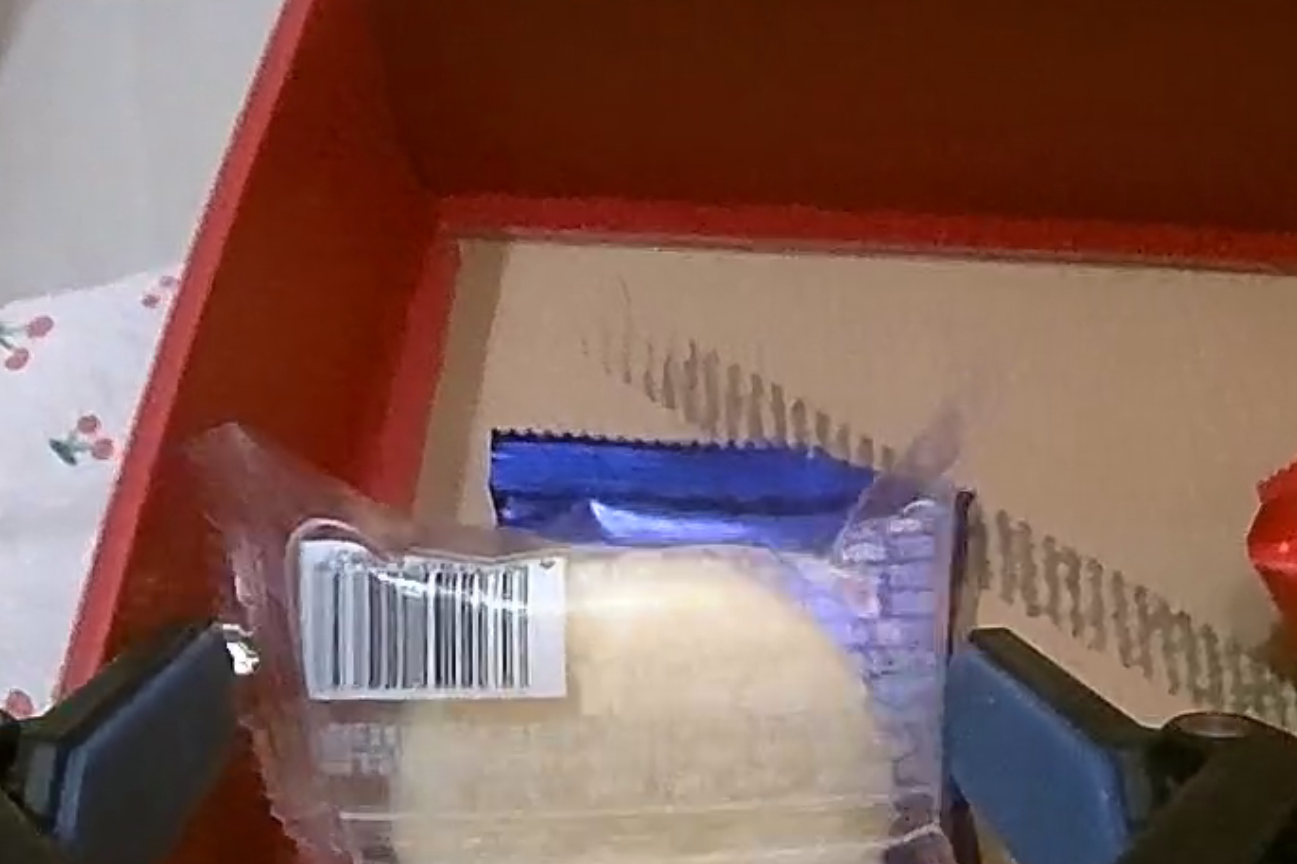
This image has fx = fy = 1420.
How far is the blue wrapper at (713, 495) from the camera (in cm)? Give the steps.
Physical size ≈ 6.0 cm
Endpoints: (488, 485), (862, 502)
Size in pixels = √((862 - 488)² + (502 - 485)²) = 374 px
Distance = focal length · physical size / size in pixels = 1420 · 6.0 / 374 = 22.8 cm
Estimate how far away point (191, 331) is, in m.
0.18
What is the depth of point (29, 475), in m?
0.25
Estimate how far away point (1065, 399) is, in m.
0.25
